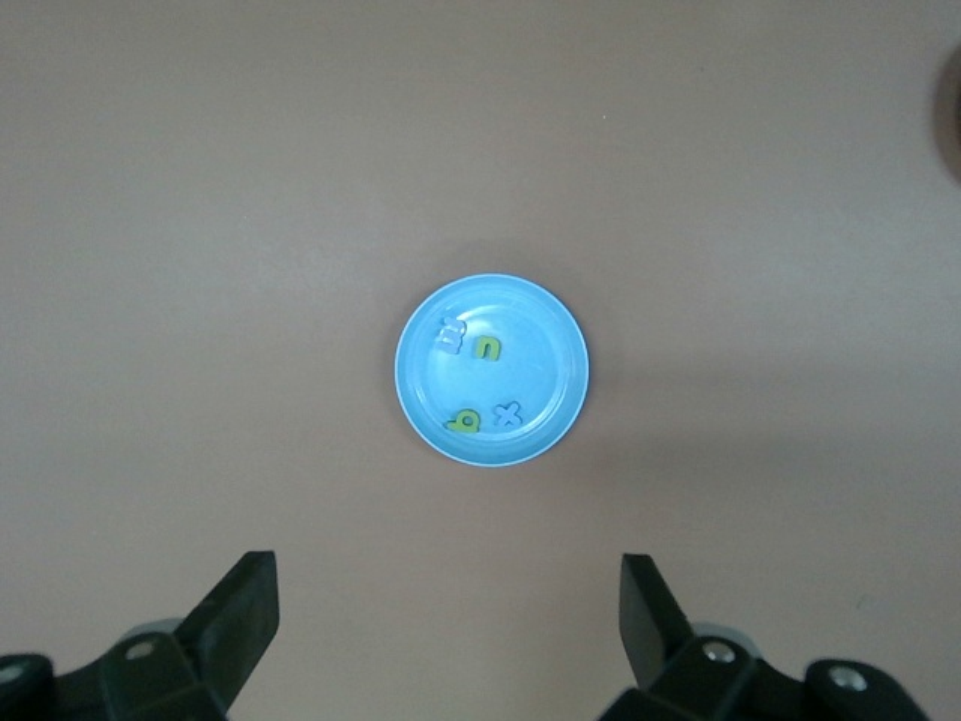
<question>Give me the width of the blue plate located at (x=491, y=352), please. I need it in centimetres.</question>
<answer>19.9 cm</answer>
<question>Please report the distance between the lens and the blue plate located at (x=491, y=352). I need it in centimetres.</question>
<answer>61.8 cm</answer>
